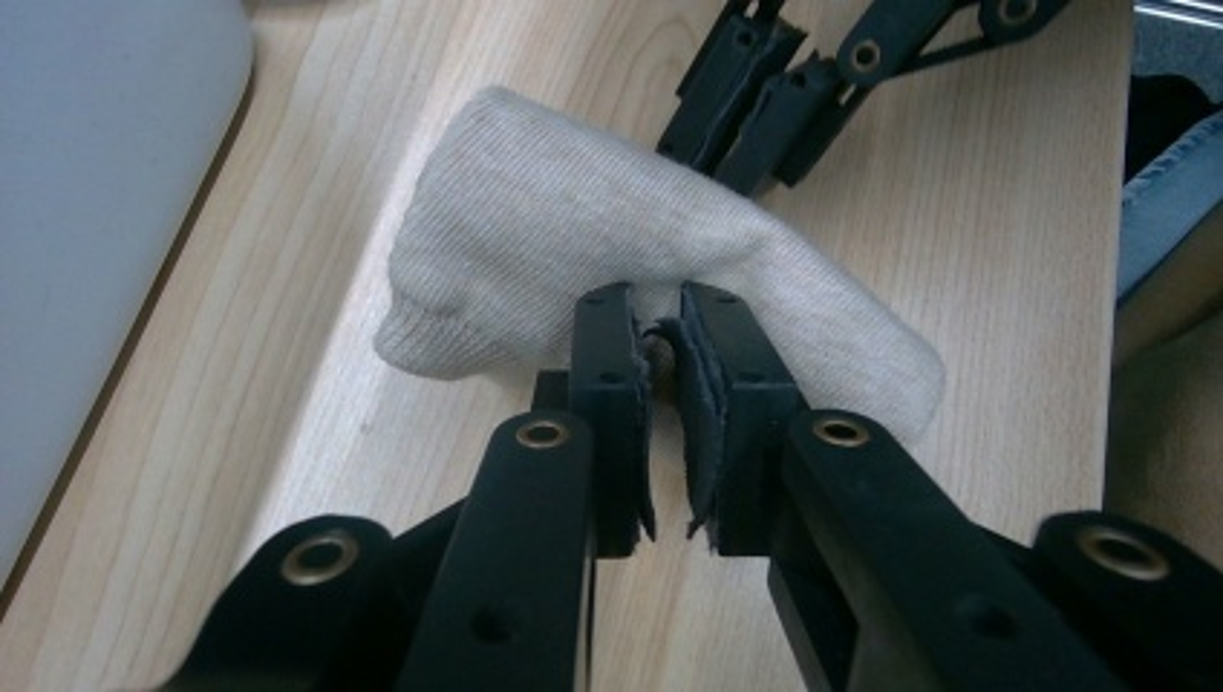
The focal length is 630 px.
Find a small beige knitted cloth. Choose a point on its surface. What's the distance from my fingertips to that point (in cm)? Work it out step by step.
Where the fingertips would meet: at (665, 387), depth ≈ 11.4 cm
Small beige knitted cloth: at (636, 272), depth ≈ 10.4 cm
Forward = object depth - fingertip depth = 10.4 - 11.4 = -1.0 cm
Right of the fingertips ≈ -0.6 cm
Down from the fingertips ≈ -2.0 cm
Straight-line distance = √(forward² + right² + down²) = √((-1.0)² + (-0.6)² + (-2.0)²) = 2.3 cm
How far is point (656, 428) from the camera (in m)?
0.13
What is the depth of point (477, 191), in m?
0.11
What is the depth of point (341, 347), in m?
0.15
